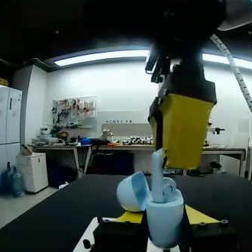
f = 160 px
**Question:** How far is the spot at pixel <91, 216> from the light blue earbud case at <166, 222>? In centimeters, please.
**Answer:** 28.5 cm.

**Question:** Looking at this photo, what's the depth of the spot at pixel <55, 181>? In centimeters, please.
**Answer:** 261.4 cm.

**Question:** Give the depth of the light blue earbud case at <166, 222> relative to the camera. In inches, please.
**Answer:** 3.2 in.

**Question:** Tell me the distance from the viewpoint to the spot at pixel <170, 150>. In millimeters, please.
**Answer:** 79 mm.

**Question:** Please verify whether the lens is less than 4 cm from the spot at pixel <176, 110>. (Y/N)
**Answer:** N.

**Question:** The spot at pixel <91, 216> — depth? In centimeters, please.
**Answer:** 31.0 cm.

